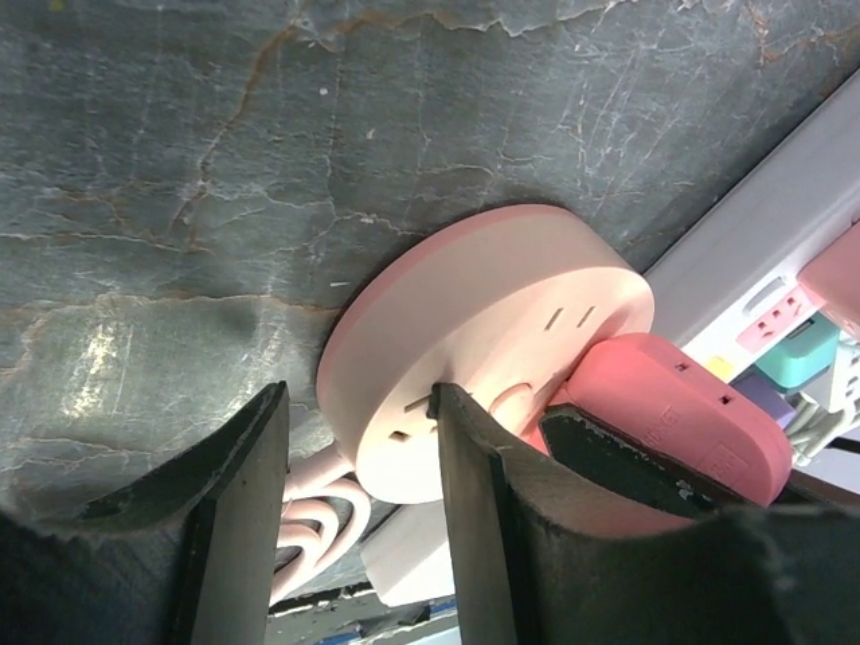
Is the tool tip left of the pink plastic plug seen at 636,383? True or false?

true

Estimate depth: the pink plastic plug seen at 636,383. [cm] Use a full sentence.

Measured from the camera, the pink plastic plug seen at 636,383 is 15.6cm away.

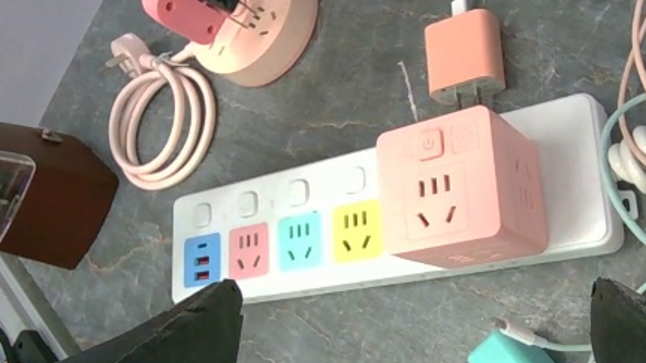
Is the tool tip left of the white power strip seen at 231,218? True or false?

false

Estimate depth: the white power strip seen at 231,218. [cm] Use a full sentence.

Measured from the camera, the white power strip seen at 231,218 is 42.6cm away.

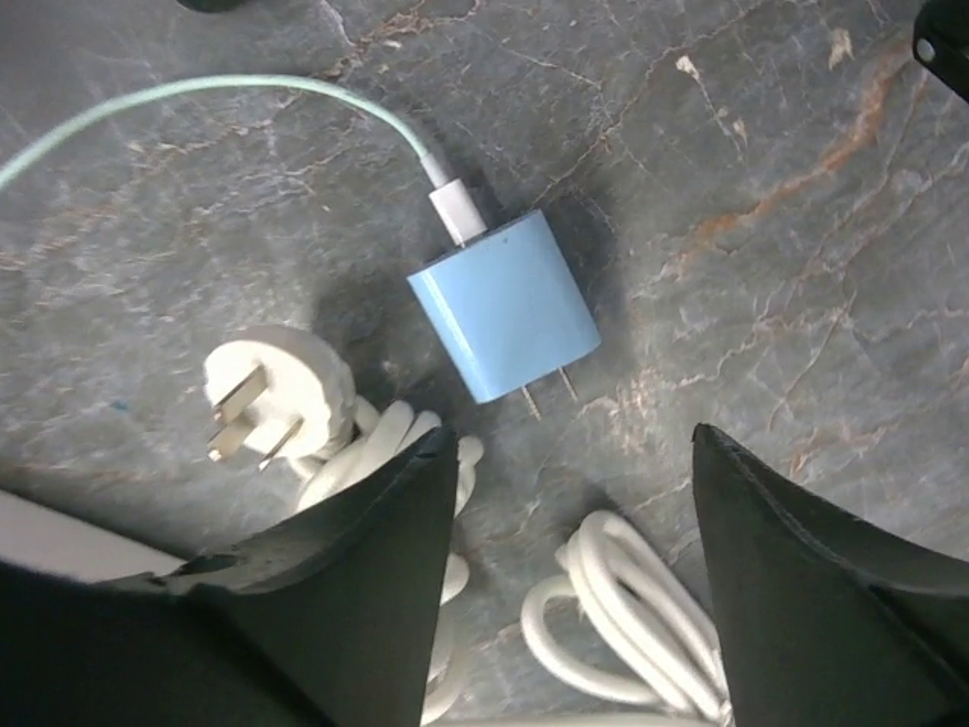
Is the tool tip left of the blue charger plug? True or false?

false

Estimate depth: the blue charger plug. [cm] Use a full sentence.

Measured from the camera, the blue charger plug is 18.1cm away.

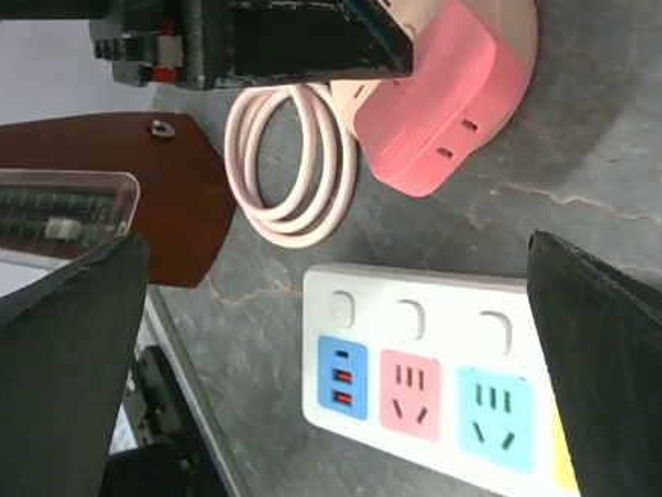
Is the tool tip left of the pink plastic plug seen at 436,113? True or false?

true

Estimate depth: the white power strip seen at 427,379. [cm] Use a full sentence.

Measured from the camera, the white power strip seen at 427,379 is 27.0cm away.

